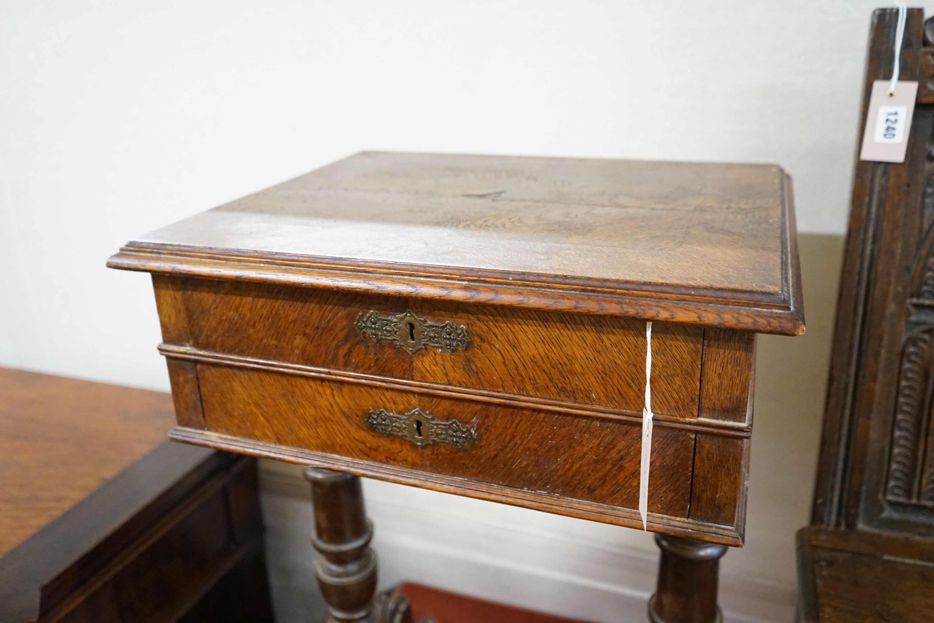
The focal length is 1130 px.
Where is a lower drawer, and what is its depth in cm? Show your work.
Pixel: (455, 448)
Edge pixels: (201, 396), (690, 478)
Size in the image = √((690 - 201)² + (478 - 396)²) = 496 px
Actual size ≈ 40.2 cm
Distance = focal length × actual size / size in the image = 1130 × 40.2 / 496 = 91.6 cm
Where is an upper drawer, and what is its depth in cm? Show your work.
Pixel: (474, 365)
Edge pixels: (161, 309), (699, 373)
Size in the image = √((699 - 161)² + (373 - 309)²) = 542 px
Actual size ≈ 42.1 cm
Distance = focal length × actual size / size in the image = 1130 × 42.1 / 542 = 87.8 cm
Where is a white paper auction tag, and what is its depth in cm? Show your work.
Pixel: (646, 434)
Edge pixels: (643, 528), (650, 322)
Size in the image = √((650 - 643)² + (528 - 322)²) = 206 px
Actual size ≈ 15.6 cm
Distance = focal length × actual size / size in the image = 1130 × 15.6 / 206 = 85.6 cm
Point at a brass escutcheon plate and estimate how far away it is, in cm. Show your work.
Pixel: (412, 331)
Edge pixels: (354, 322), (469, 340)
Size in the image = √((469 - 354)² + (340 - 322)²) = 116 px
Actual size ≈ 9.1 cm
Distance = focal length × actual size / size in the image = 1130 × 9.1 / 116 = 88.6 cm
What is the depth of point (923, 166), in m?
1.02
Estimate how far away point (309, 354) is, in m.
0.93
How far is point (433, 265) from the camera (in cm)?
83.5
